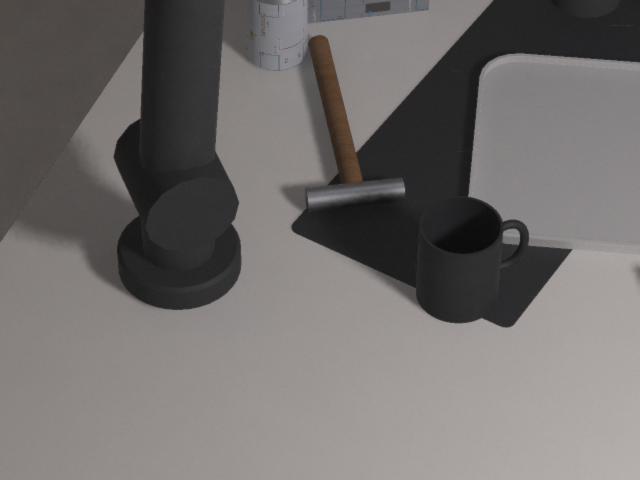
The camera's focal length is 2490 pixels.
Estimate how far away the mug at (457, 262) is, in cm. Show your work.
Physical size ≈ 13.6 cm
Edge pixels: (429, 314), (488, 205)
Size in pixels = √((488 - 429)² + (314 - 205)²) = 124 px
Depth = focal length × physical size / size in pixels = 2490 × 13.6 / 124 = 273.1 cm
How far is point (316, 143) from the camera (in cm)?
288.6
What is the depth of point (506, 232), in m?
2.782
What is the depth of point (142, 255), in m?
2.709
